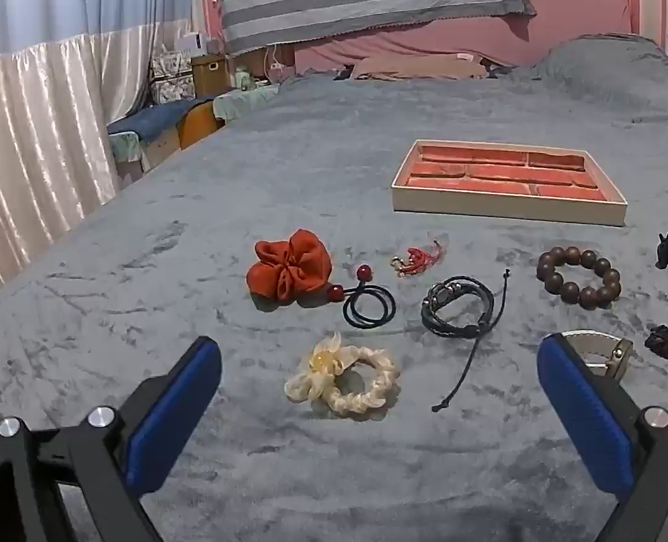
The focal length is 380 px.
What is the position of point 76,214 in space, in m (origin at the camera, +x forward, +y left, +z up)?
(1.350, 1.101, 0.196)

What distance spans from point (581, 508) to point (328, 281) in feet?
1.03

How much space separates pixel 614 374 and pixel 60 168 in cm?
173.1

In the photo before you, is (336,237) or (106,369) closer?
(106,369)

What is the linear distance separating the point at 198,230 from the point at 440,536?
480 millimetres

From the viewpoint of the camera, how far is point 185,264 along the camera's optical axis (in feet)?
1.49

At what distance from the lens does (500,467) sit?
7.90 inches

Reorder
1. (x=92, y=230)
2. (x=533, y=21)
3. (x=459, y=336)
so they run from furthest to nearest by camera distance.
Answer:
(x=533, y=21) → (x=92, y=230) → (x=459, y=336)

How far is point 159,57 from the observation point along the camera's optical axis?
181.0cm

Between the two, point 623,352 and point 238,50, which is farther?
point 238,50

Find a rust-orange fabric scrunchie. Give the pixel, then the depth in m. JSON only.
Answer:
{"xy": [287, 269], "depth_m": 0.380}

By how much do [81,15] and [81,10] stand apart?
27 mm

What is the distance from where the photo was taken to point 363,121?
0.96m

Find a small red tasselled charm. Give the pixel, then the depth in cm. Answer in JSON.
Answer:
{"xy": [418, 259], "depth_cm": 39.9}

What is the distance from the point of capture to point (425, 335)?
12.50 inches

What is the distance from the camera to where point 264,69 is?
2.06 meters

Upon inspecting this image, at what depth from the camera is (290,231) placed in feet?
1.64

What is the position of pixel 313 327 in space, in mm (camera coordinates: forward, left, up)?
(347, 19, -52)

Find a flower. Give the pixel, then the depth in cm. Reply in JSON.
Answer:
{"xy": [342, 378], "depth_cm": 29.4}

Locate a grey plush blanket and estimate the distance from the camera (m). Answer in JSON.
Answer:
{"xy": [376, 468], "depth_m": 0.223}

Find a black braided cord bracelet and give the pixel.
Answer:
(456, 306)

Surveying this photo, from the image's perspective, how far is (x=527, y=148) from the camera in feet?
2.01
